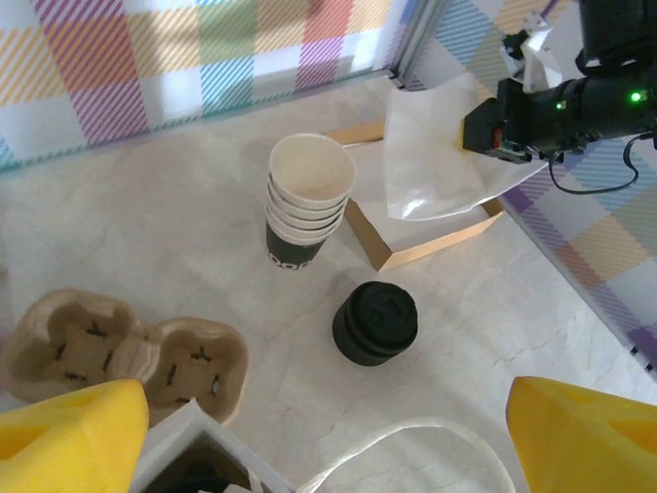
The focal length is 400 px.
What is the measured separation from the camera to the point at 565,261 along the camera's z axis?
0.72m

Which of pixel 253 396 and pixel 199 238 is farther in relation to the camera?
pixel 199 238

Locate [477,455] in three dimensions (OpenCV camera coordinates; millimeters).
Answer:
(184, 246, 473)

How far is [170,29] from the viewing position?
19.98 inches

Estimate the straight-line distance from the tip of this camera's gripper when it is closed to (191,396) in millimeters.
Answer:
364

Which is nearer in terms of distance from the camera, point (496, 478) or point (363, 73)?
point (496, 478)

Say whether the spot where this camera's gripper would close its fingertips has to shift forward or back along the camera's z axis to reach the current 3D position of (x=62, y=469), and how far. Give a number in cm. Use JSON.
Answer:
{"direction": "back", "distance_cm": 2.7}

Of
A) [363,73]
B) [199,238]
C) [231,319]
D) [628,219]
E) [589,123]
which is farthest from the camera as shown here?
[363,73]

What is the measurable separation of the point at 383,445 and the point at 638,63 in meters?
0.43

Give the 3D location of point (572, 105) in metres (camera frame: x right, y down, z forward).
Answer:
(0.212, -0.121, 0.339)

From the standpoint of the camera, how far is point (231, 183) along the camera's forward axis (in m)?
0.58

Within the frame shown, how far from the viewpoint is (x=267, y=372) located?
466mm

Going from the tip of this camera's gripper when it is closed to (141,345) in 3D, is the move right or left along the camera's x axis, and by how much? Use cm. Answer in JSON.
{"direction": "left", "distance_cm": 17.5}

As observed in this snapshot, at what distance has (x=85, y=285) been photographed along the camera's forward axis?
1.535 feet

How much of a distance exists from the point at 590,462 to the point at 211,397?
39.8 centimetres

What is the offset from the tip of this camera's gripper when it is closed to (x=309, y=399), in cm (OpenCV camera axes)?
(-1.6, 13.8, 37.0)

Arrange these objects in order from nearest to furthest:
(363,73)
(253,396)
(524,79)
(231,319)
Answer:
(524,79), (253,396), (231,319), (363,73)

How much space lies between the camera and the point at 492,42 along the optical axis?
674 mm

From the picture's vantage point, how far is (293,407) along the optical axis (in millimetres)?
454

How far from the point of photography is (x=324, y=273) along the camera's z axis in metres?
0.55

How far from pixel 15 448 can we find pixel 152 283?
0.44 metres

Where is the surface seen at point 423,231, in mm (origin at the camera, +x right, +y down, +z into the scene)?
(144, -23, 578)

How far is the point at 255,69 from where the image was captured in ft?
2.09

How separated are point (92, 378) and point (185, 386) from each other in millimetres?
89

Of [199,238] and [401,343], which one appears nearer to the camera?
[401,343]

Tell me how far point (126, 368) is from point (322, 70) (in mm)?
590

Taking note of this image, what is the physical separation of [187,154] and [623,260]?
69.5 cm
